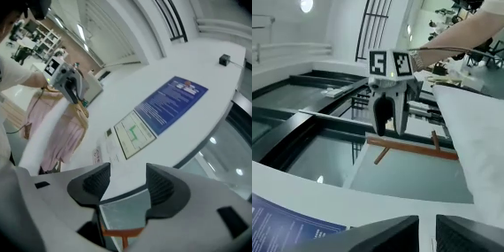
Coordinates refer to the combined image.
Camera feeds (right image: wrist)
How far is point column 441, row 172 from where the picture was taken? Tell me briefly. Roughly 3.4 ft from the viewpoint.
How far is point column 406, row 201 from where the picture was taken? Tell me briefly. Roughly 1.5 ft from the viewpoint.
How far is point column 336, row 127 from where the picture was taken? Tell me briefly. Roughly 5.0 ft from the viewpoint.
